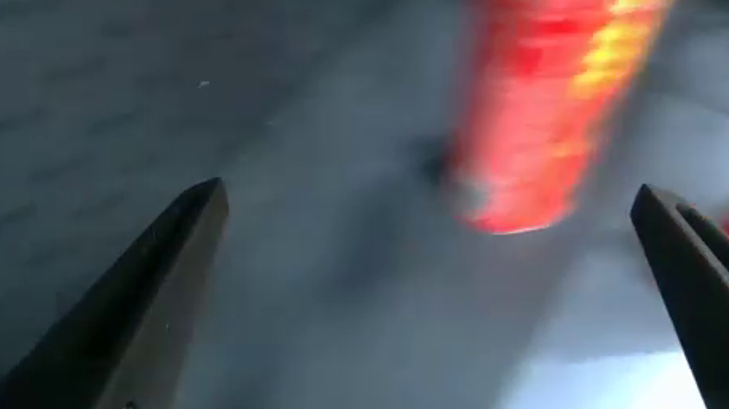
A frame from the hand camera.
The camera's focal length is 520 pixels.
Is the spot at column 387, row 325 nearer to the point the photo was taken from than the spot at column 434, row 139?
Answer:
Yep.
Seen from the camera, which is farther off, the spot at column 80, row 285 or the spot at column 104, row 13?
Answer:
Depth comparison of the spot at column 80, row 285 and the spot at column 104, row 13: the farther is the spot at column 80, row 285.
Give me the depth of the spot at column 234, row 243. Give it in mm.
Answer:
The distance from the camera to the spot at column 234, row 243 is 286 millimetres.
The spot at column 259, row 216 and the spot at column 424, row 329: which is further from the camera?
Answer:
From the camera's viewpoint, the farther of the spot at column 259, row 216 and the spot at column 424, row 329 is the spot at column 259, row 216.
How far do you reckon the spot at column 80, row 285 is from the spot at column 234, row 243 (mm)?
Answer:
The direct distance between the spot at column 80, row 285 and the spot at column 234, row 243 works out to 89 millimetres.
